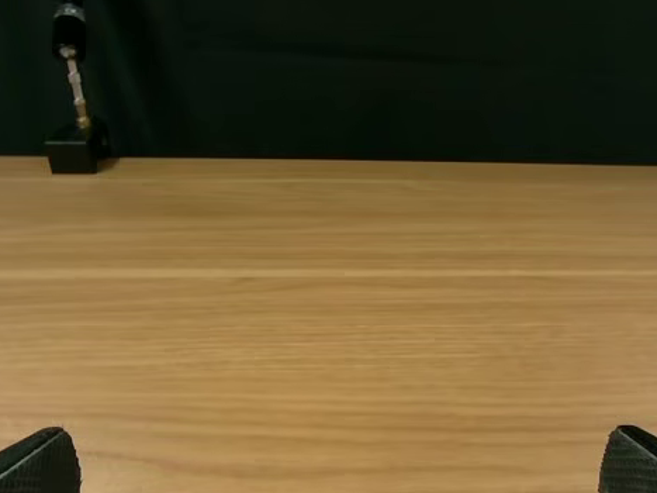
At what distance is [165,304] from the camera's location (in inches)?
15.02

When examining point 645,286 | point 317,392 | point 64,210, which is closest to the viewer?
point 317,392

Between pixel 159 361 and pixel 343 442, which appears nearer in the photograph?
pixel 343 442

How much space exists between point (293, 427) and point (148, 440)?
7.5cm

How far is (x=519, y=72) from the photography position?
26.80 inches

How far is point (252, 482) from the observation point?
0.260 m

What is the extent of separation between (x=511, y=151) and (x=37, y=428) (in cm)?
63.8

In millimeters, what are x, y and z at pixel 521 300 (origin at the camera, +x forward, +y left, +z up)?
(395, -141, -40)

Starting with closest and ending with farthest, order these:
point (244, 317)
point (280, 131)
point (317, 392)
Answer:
point (317, 392) < point (244, 317) < point (280, 131)

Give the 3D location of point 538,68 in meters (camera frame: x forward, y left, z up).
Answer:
(0.678, -0.261, 0.221)

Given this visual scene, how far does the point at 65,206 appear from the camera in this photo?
50.6 cm

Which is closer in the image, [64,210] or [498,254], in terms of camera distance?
[498,254]

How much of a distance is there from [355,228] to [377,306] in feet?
0.371

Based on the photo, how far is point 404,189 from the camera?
557mm

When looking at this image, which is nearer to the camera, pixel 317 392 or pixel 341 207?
pixel 317 392

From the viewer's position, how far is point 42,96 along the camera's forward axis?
668 millimetres

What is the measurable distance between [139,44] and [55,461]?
0.671m

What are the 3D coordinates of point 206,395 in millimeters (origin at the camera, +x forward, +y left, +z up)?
(308, 69, -84)

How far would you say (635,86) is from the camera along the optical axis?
68.7cm

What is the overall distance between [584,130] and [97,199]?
0.598 m

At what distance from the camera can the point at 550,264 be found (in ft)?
1.444

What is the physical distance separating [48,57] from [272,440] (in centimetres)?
57.1

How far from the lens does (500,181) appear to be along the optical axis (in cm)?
58.2
